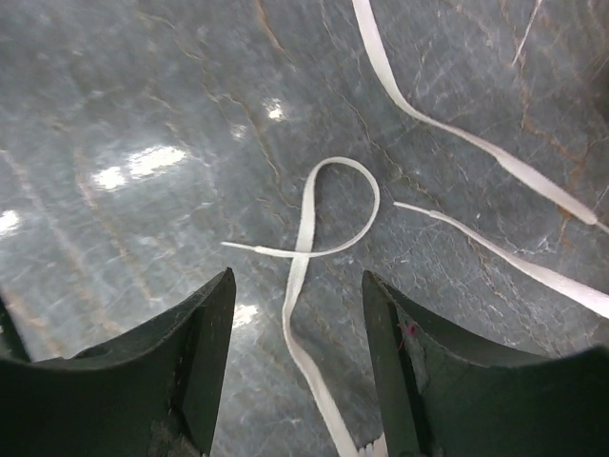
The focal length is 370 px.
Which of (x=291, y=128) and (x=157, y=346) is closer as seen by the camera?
(x=157, y=346)

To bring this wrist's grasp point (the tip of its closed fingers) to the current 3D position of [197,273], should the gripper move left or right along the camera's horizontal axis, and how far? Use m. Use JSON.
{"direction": "left", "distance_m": 0.054}

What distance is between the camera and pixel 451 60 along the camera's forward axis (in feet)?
0.605

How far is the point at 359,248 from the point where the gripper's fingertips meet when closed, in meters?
0.056

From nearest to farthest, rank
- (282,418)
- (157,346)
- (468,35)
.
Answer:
(157,346) → (468,35) → (282,418)

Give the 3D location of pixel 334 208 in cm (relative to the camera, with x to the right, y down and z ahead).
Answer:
(1.6, -1.1, 19.3)

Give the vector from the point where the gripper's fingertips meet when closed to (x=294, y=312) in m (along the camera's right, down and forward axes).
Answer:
(-0.003, 0.024, 0.050)

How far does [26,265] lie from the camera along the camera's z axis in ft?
0.642

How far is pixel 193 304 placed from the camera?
4.25 inches

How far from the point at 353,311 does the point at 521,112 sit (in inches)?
5.27

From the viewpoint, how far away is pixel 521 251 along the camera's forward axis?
195 mm

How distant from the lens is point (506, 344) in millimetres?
200

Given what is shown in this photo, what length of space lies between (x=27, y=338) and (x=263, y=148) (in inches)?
6.48

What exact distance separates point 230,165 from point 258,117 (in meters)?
0.028

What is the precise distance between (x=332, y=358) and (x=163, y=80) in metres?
0.169

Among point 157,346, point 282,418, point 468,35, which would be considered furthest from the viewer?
point 282,418

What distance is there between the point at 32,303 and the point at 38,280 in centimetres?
1.3

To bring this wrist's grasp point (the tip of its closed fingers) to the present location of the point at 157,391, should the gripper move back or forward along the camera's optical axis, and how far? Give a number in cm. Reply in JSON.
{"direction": "back", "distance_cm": 7.9}

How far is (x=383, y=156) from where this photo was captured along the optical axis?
19.0 centimetres

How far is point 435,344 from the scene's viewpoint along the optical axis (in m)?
0.077

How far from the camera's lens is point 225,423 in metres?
0.205

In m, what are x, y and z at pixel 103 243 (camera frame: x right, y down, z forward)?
(-0.105, 0.007, 0.194)

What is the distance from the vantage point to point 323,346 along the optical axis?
20.0 centimetres

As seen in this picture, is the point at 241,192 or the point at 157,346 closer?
the point at 157,346

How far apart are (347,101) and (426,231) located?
0.257 ft

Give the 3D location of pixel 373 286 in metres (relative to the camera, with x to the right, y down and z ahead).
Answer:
(0.024, 0.019, 0.127)
